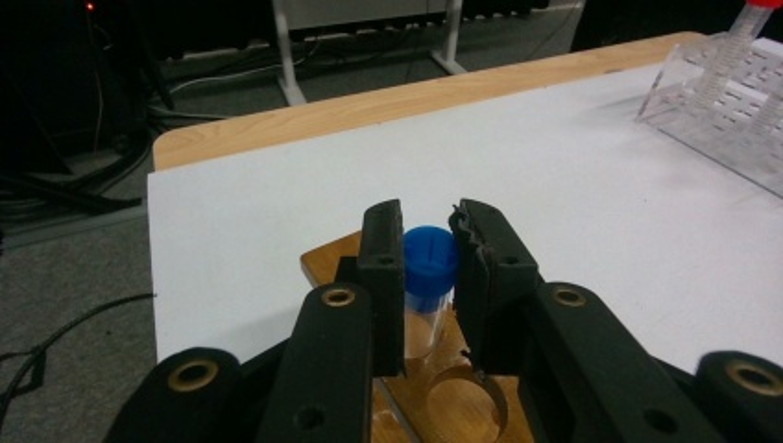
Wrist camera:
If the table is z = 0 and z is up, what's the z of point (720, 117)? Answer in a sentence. Its height is 35 millimetres.
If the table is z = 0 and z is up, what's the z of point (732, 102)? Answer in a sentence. Its height is 50 millimetres.
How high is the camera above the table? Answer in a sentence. It's 202 millimetres up.
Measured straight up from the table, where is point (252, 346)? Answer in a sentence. It's 0 millimetres up.
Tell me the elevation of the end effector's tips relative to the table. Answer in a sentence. The tips are 117 millimetres up.
